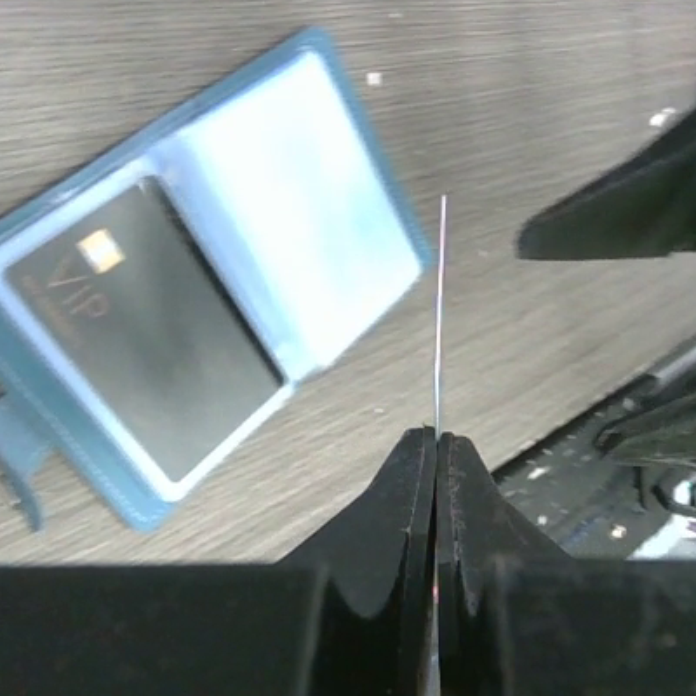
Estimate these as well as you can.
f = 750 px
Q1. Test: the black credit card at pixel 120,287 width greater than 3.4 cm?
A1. Yes

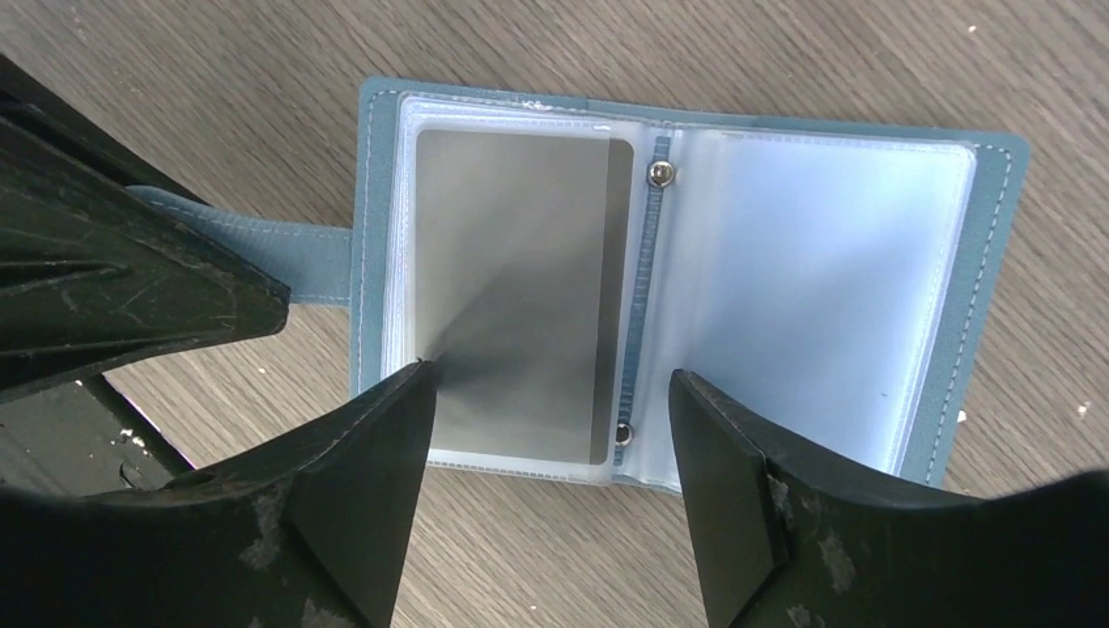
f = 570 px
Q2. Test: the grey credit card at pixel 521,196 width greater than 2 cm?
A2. Yes

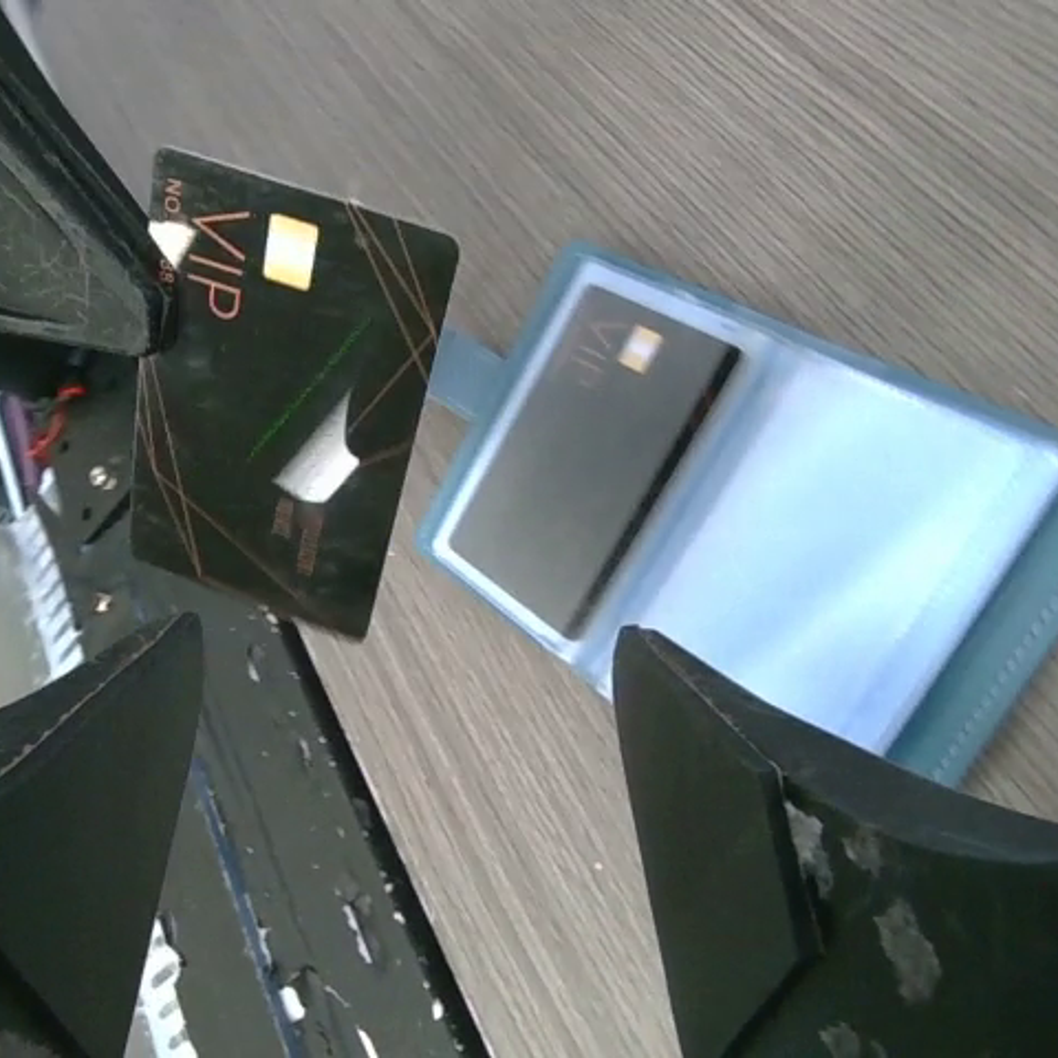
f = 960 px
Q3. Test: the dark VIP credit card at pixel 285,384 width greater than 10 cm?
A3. No

